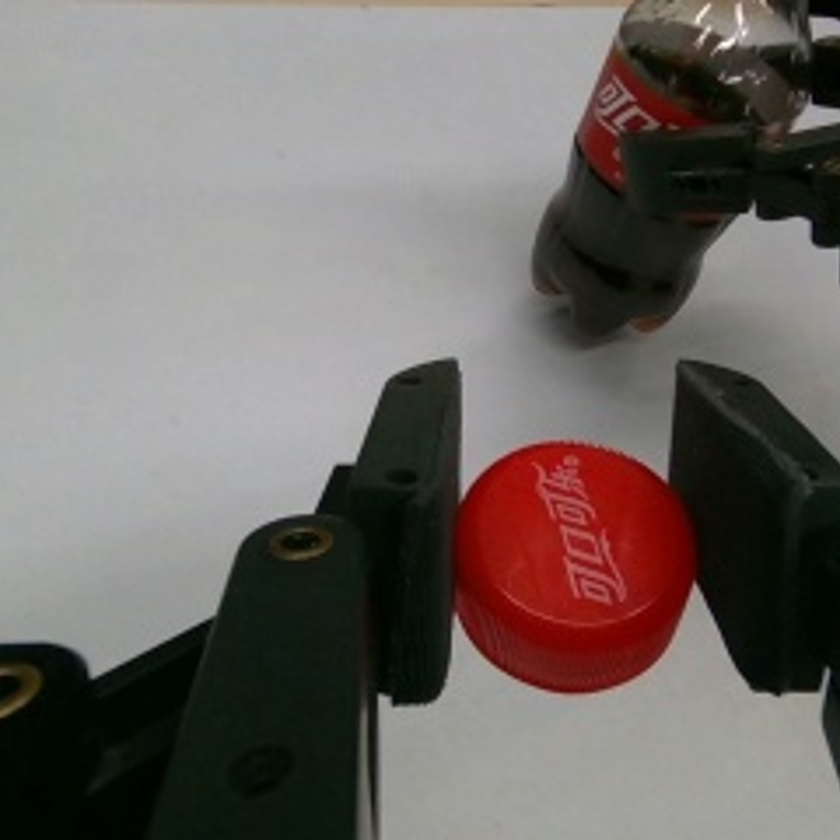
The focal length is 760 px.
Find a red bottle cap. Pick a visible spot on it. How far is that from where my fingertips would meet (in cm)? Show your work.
Where the fingertips would meet: at (582, 434), depth ≈ 11.2 cm
Red bottle cap: at (575, 565), depth ≈ 8.8 cm
Ahead = object depth - fingertip depth = 8.8 - 11.2 = -2.4 cm
Right of the fingertips ≈ -0.3 cm
Down from the fingertips ≈ 1.5 cm
Total distance = √(ahead² + right² + down²) = √((-2.4)² + (-0.3)² + 1.5²) = 2.8 cm
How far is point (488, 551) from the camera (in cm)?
8.9
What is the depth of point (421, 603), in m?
0.079
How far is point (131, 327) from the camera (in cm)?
25.6
